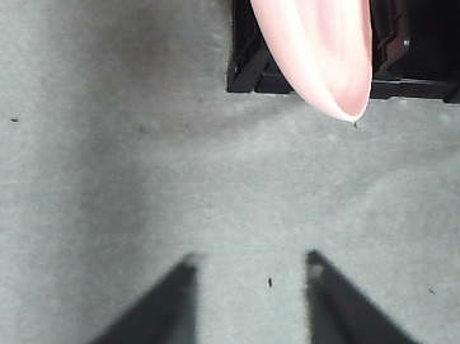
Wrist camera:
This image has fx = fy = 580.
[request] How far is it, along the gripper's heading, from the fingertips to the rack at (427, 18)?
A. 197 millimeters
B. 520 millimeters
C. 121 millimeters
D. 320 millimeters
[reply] D
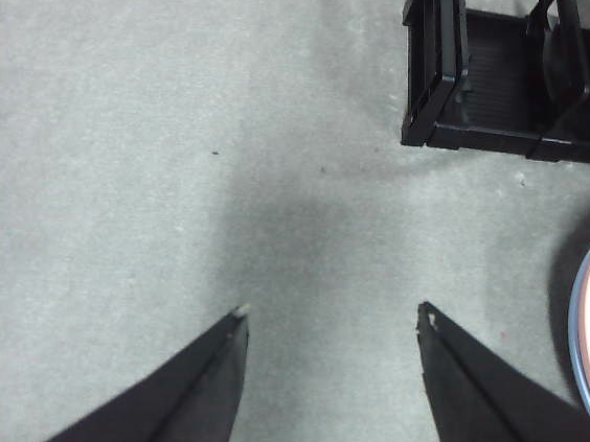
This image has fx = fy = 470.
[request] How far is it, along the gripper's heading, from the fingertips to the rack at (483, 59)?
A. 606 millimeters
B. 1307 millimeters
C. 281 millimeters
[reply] C
